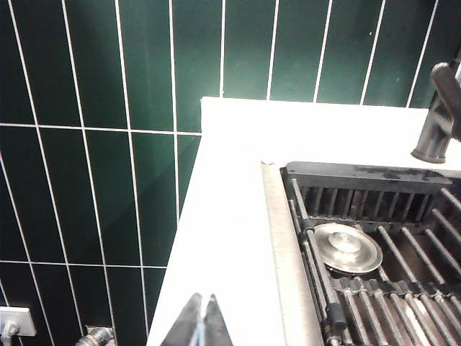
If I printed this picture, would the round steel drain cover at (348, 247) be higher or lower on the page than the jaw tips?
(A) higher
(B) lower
A
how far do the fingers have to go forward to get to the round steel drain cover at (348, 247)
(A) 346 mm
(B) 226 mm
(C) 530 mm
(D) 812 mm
B
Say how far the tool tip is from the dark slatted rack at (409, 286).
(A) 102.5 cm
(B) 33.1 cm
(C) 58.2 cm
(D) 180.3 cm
B
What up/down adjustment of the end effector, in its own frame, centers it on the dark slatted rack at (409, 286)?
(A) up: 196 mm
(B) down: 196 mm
B
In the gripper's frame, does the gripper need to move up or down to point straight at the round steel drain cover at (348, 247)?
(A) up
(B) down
B
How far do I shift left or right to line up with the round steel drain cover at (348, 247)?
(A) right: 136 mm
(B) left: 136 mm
A
